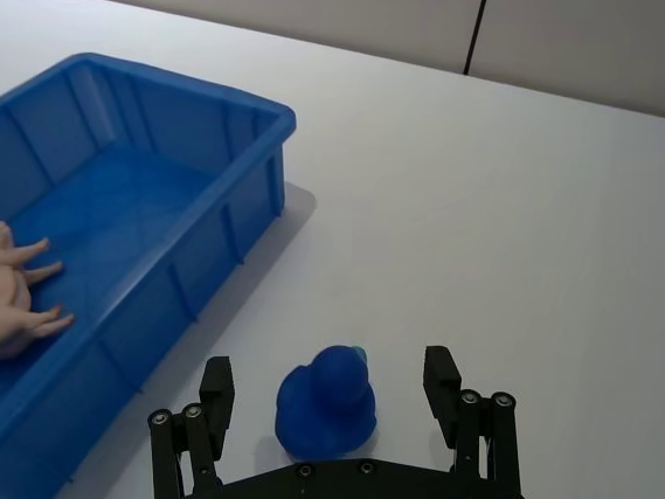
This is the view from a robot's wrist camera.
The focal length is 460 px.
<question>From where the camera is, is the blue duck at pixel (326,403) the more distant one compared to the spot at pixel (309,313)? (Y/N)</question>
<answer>N</answer>
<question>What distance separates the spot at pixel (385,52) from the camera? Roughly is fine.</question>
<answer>about 47 centimetres</answer>
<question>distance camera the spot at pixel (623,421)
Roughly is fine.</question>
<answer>about 23 centimetres</answer>
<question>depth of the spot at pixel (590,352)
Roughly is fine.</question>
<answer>about 25 centimetres</answer>
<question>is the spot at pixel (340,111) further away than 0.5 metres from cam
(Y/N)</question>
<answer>N</answer>
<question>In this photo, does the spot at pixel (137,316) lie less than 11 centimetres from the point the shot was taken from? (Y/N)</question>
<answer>N</answer>
